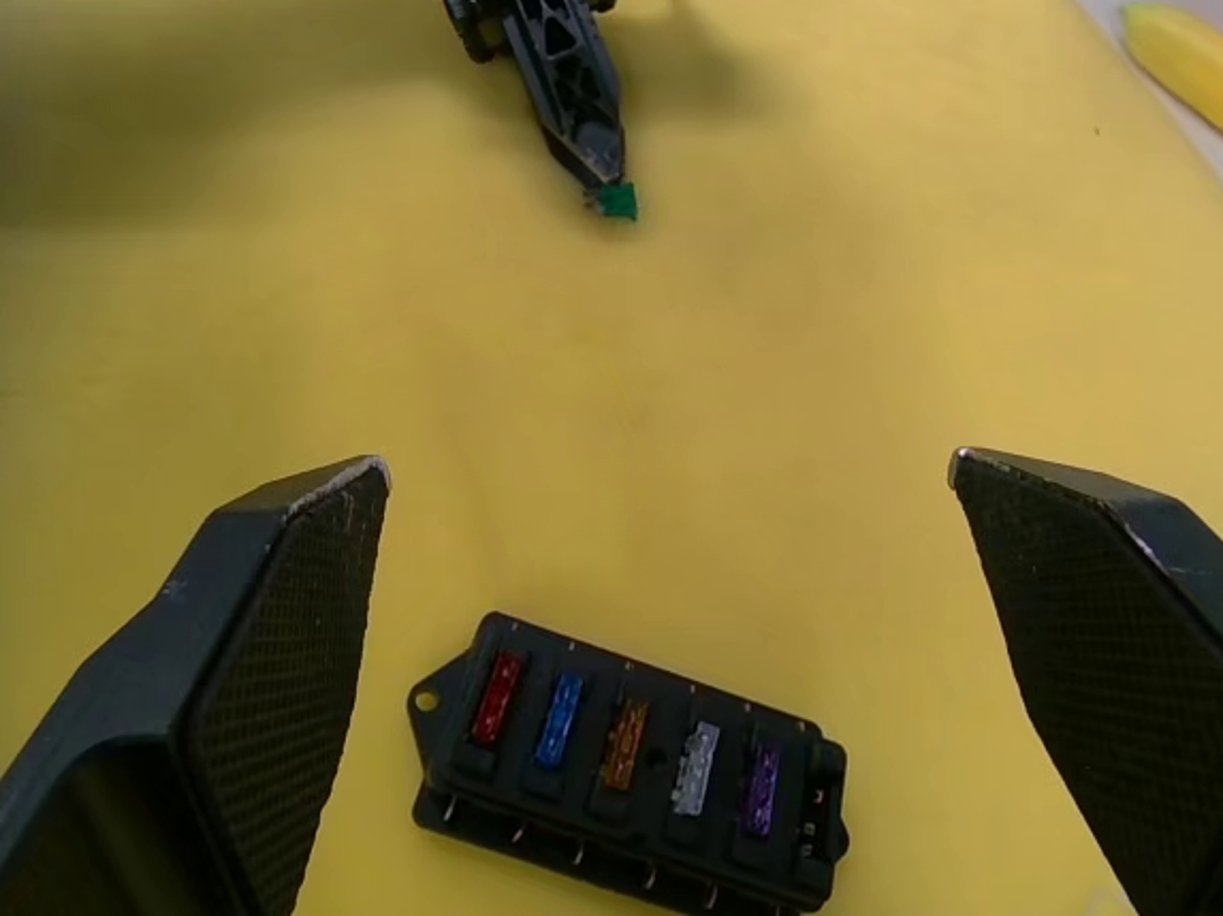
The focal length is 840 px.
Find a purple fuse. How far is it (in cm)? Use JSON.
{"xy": [756, 816], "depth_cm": 18.0}
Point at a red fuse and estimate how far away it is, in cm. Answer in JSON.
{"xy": [504, 677], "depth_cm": 18.6}
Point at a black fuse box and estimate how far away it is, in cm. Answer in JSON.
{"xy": [577, 759], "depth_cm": 18.0}
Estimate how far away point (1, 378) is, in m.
0.227
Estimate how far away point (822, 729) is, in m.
0.211
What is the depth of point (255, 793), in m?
0.065
